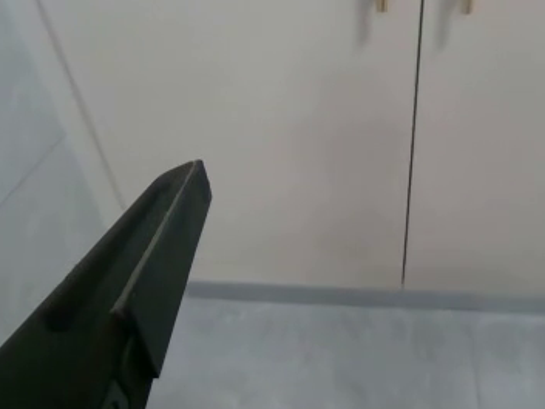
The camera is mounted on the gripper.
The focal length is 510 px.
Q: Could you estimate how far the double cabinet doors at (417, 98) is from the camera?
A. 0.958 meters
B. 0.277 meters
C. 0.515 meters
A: C. 0.515 meters
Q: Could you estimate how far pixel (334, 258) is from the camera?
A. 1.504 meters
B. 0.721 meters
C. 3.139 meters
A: B. 0.721 meters
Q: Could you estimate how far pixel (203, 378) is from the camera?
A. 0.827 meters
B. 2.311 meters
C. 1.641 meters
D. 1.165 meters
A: A. 0.827 meters
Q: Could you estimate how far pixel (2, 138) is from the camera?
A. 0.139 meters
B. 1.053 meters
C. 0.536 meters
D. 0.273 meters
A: C. 0.536 meters
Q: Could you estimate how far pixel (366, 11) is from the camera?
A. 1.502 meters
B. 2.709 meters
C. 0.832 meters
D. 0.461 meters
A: D. 0.461 meters
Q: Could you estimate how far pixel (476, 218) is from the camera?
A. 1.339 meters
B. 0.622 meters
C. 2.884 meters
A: B. 0.622 meters
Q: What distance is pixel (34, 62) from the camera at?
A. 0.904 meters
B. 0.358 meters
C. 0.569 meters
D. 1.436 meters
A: C. 0.569 meters
